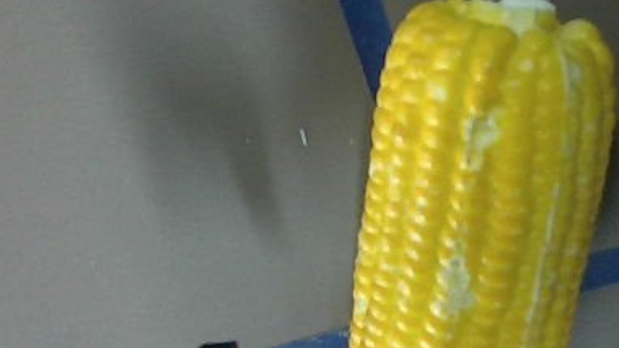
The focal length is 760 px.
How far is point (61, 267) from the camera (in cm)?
20.2
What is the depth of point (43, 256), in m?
0.201
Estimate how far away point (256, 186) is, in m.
0.196
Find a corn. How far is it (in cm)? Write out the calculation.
Location: (478, 246)
Edge pixels: (361, 224), (588, 252)
Span in the image = √((588 − 361)² + (252 − 224)²) = 229 px
Actual span ≈ 4.8 cm
Depth = focal length × actual span / span in the image = 760 × 4.8 / 229 = 15.9 cm
